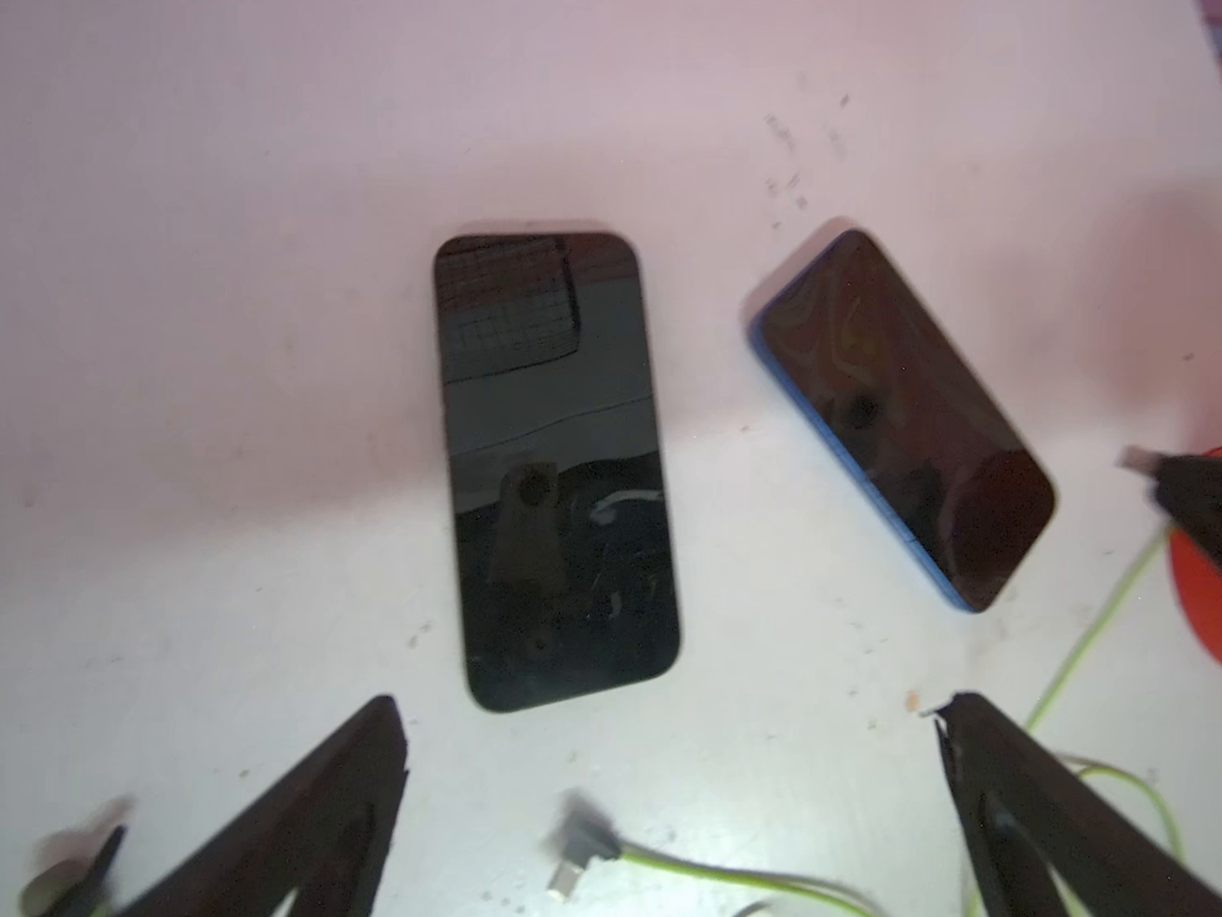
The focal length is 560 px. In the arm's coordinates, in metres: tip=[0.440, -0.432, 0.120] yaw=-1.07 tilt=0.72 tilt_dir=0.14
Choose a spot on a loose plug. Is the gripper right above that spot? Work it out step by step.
Loose plug: pixel (589, 840)
Where the gripper would land: (586, 632)
Error right in the picture ~ 0.004 m
Error up in the picture ~ -0.061 m
Picture right, in the arm's axes = (cos(yaw), sin(yaw)) = (cos(-1.07), sin(-1.07)) = (0.480, -0.877)
Picture up, in the arm's axes = (-sin(yaw), cos(yaw)) = (0.877, 0.480)
Move = error right * picture right + error up * picture up = 0.004 * (0.480, -0.877) + (-0.061) * (0.877, 0.480) = (-0.052, -0.033) m
Target = tip + move = (0.440, -0.432) + (-0.052, -0.033) = (0.388, -0.465) m
Length of the move = sqrt((-0.052)**2 + (-0.033)**2) = 0.062 m
Lined up (within 0.02 m)? 0.062 >= 0.02, so no
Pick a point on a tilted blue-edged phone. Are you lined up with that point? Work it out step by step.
Tilted blue-edged phone: pixel (904, 416)
Where the gripper would land: (586, 632)
Error right in the picture ~ 0.129 m
Error up in the picture ~ 0.074 m
Picture right, in the arm's axes = (cos(yaw), sin(yaw)) = (cos(-1.07), sin(-1.07)) = (0.480, -0.877)
Picture up, in the arm's axes = (-sin(yaw), cos(yaw)) = (0.877, 0.480)
Move = error right * picture right + error up * picture up = 0.129 * (0.480, -0.877) + 0.074 * (0.877, 0.480) = (0.127, -0.078) m
Target = tip + move = (0.440, -0.432) + (0.127, -0.078) = (0.567, -0.510) m
Length of the move = sqrt(0.127**2 + (-0.078)**2) = 0.149 m
Lined up (within 0.02 m)? 0.149 >= 0.02, so no
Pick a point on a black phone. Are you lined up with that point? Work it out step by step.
Black phone: pixel (559, 470)
Where the gripper would land: (586, 632)
Error right in the picture ~ -0.011 m
Error up in the picture ~ 0.051 m
Picture right, in the arm's axes = (cos(yaw), sin(yaw)) = (cos(-1.07), sin(-1.07)) = (0.480, -0.877)
Picture up, in the arm's axes = (-sin(yaw), cos(yaw)) = (0.877, 0.480)
Move = error right * picture right + error up * picture up = -0.011 * (0.480, -0.877) + 0.051 * (0.877, 0.480) = (0.039, 0.034) m
Target = tip + move = (0.440, -0.432) + (0.039, 0.034) = (0.479, -0.398) m
Length of the move = sqrt(0.039**2 + 0.034**2) = 0.052 m
Lined up (within 0.02 m)? 0.052 >= 0.02, so no
